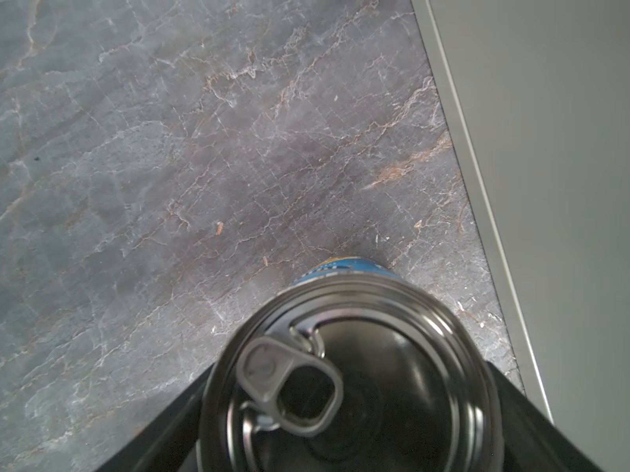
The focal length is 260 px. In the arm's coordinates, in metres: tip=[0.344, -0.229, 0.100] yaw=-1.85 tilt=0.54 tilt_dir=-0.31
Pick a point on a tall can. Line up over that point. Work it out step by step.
Tall can: pixel (351, 368)
Going straight down, the gripper lands at: (347, 380)
Error right in the image ≈ 0.000 m
Error up in the image ≈ 0.009 m
Image right, in the arm's axes = (cos(yaw), sin(yaw)) = (cos(-1.85), sin(-1.85)) = (-0.276, -0.961)
Image up, in the arm's axes = (-sin(yaw), cos(yaw)) = (0.961, -0.276)
Move = error right * image right + error up * image up = 0.000 * (-0.276, -0.961) + 0.009 * (0.961, -0.276) = (0.009, -0.002) m
Target = tip + move = (0.344, -0.229) + (0.009, -0.002) = (0.353, -0.231) m
Distance to move = sqrt(0.009^2 + (-0.002)^2) = 0.009 m
Already lined up (within 0.02 m)? 0.009 < 0.02, so yes
